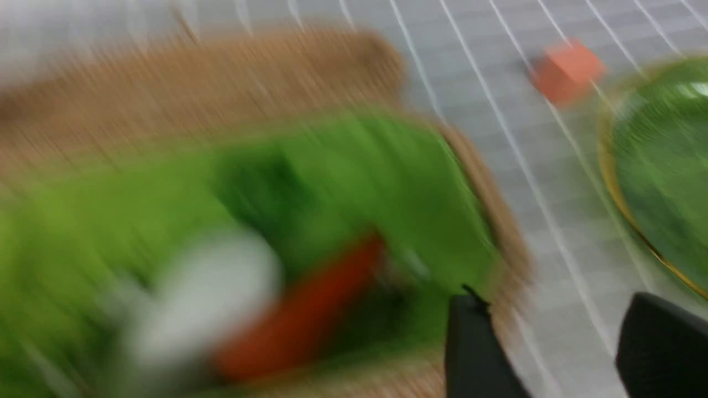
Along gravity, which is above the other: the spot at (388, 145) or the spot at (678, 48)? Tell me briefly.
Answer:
The spot at (388, 145) is higher.
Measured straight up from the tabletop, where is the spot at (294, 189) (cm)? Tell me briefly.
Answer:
Its height is 4.2 cm.
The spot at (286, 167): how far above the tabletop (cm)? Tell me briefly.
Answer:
Its height is 4.8 cm.
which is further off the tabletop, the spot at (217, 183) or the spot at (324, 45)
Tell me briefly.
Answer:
It's the spot at (217, 183).
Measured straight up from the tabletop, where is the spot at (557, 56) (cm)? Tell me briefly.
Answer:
It's 3.3 cm up.
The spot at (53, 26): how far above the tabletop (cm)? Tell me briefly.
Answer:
It's 0.0 cm up.
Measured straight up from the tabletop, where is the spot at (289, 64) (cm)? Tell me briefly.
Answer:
It's 1.6 cm up.
